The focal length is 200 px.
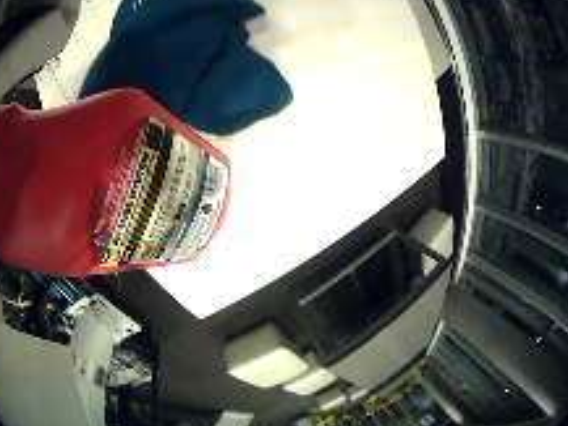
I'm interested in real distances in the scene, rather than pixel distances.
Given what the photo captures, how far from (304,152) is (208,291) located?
0.388m

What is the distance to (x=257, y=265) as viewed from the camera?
1.499 ft

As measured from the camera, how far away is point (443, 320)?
2584mm

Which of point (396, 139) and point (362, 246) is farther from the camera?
point (362, 246)

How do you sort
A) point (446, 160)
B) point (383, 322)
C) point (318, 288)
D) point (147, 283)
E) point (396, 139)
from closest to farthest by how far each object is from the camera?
point (396, 139)
point (383, 322)
point (147, 283)
point (318, 288)
point (446, 160)

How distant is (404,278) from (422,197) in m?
0.988

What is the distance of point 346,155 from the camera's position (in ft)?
1.419

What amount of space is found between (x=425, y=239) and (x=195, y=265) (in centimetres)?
178.6

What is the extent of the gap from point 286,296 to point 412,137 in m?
1.364

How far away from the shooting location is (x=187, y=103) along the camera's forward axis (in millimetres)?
223

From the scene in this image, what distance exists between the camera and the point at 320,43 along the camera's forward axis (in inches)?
12.38

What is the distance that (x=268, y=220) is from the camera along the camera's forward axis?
0.424 m

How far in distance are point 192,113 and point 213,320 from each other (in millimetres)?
1517

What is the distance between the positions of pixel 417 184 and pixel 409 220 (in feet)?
1.167

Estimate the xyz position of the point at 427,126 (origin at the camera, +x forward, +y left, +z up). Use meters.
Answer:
(0.500, -0.458, 0.264)

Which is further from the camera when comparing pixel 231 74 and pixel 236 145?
pixel 236 145

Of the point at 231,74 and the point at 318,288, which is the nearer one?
the point at 231,74

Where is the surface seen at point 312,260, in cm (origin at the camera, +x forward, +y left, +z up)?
(141.2, -21.0, -34.3)

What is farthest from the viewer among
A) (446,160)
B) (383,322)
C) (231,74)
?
(446,160)

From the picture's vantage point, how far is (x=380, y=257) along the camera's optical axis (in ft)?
5.482

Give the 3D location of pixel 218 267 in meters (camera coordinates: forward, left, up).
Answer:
(0.424, 0.146, -0.125)

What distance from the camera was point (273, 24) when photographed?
27.2cm

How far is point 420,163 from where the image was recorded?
1.766ft
